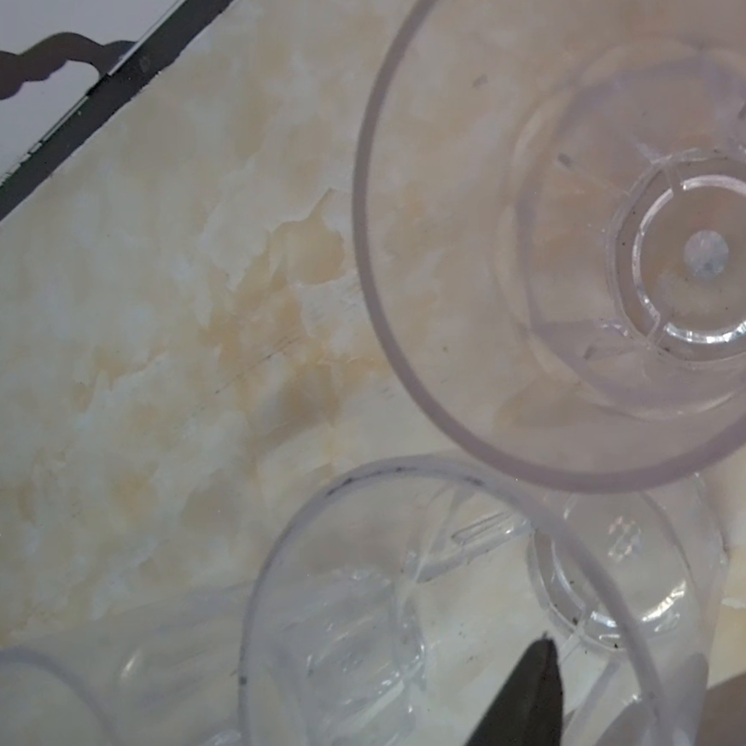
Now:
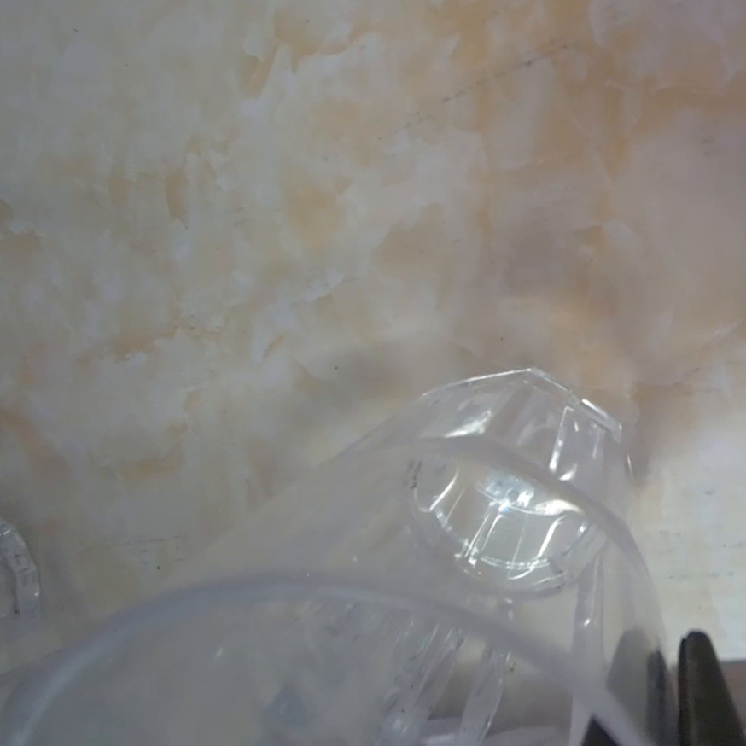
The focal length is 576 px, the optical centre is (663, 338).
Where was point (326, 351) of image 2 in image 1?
[150, 606]
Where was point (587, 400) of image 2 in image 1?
[343, 599]
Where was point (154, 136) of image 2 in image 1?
[7, 456]
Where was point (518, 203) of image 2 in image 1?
[275, 457]
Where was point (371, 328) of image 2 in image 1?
[183, 578]
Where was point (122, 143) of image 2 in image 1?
out of view
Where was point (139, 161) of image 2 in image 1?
out of view
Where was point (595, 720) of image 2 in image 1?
moved
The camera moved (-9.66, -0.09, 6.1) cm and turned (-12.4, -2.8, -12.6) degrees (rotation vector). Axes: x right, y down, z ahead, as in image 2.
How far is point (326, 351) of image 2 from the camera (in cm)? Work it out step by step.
Match in image 1: (150, 606)
Lens distortion: small, but non-square pixels can throw off triangulation
Depth ≈ 20.5 cm
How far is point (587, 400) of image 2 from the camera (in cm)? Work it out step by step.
Match in image 1: (343, 599)
Lens distortion: small, but non-square pixels can throw off triangulation
Depth ≈ 16.8 cm
